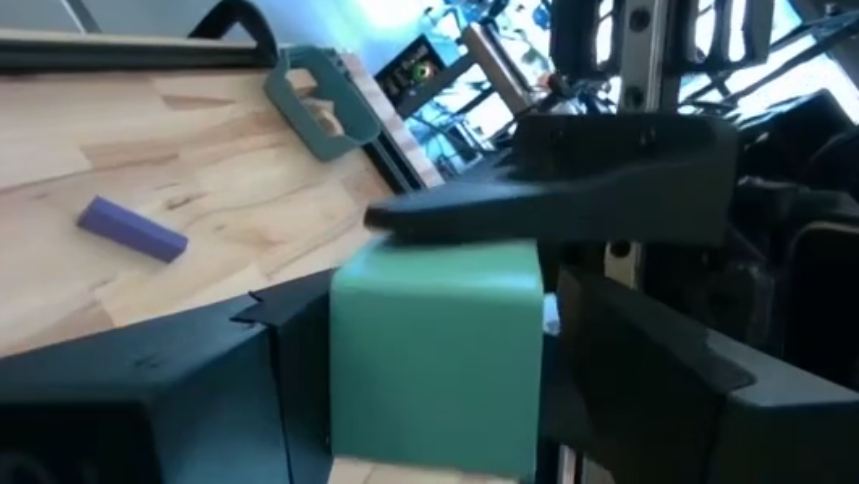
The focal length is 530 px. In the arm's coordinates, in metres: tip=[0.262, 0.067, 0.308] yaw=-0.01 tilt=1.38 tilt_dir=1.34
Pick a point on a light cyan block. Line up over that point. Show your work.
Light cyan block: pixel (434, 363)
Spot straight below the gripper: (463, 289)
Error right in the image ~ -0.013 m
Error up in the image ~ -0.025 m
Image right, in the arm's axes = (cos(yaw), sin(yaw)) = (cos(-0.01), sin(-0.01)) = (1.000, -0.010)
Image up, in the arm's axes = (-sin(yaw), cos(yaw)) = (0.010, 1.000)
Move = error right * image right + error up * image up = -0.013 * (1.000, -0.010) + (-0.025) * (0.010, 1.000) = (-0.013, -0.025) m
Goal = tip + move = (0.262, 0.067) + (-0.013, -0.025) = (0.249, 0.042) m
Distance to move = sqrt((-0.013)**2 + (-0.025)**2) = 0.028 m
Lined up before the move (within 0.02 m)? 0.028 >= 0.02, so no
